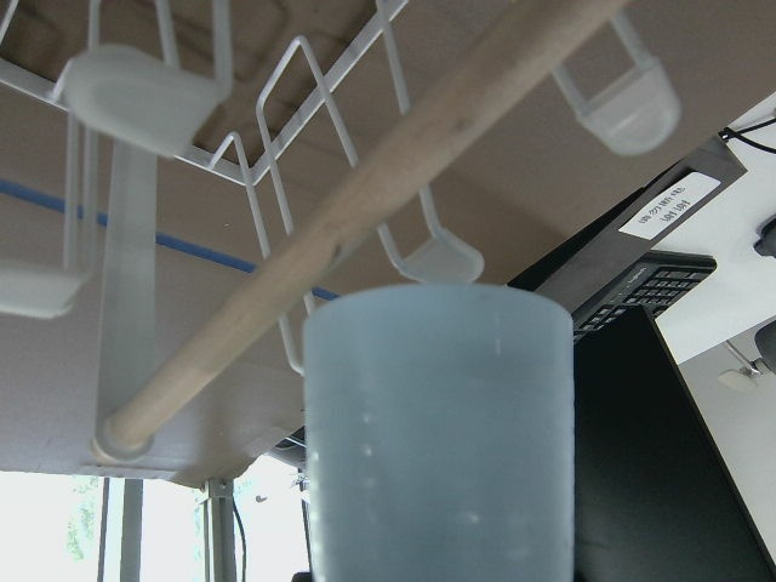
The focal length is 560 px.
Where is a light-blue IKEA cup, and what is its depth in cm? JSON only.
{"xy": [440, 384], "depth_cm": 10.3}
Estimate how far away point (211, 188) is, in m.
0.330
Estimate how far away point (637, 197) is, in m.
0.487
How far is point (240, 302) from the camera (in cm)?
14.2
